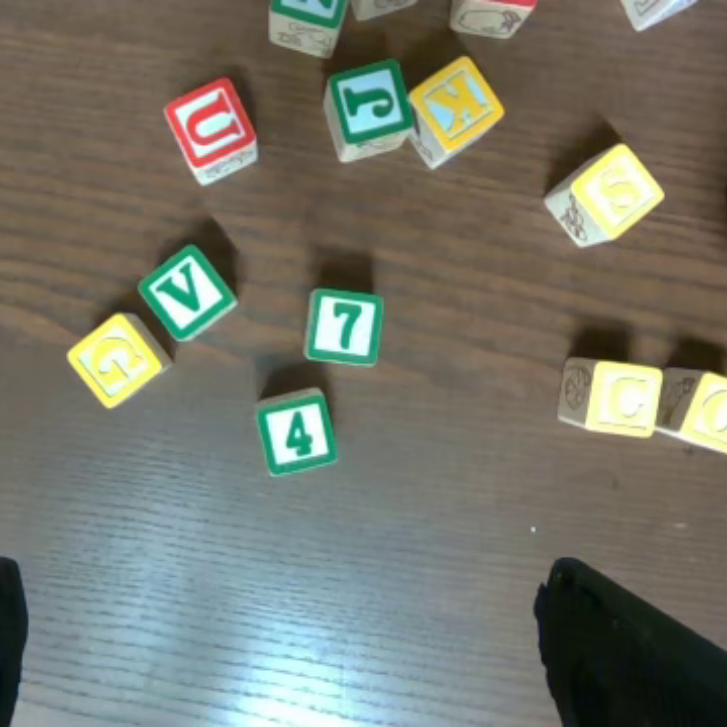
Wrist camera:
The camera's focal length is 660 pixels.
Looking at this image, is the yellow cube at column 118, row 360 too wide for a gripper whose fingers open to 18 millimetres? Yes or no?
Answer: Yes
Tell me whether the green cube at column 346, row 314 is left or right of the yellow cube at column 118, row 360 in the image.
Answer: right
I'm curious, is the green cube at column 346, row 314 narrower than 60 millimetres? Yes or no?
Answer: Yes
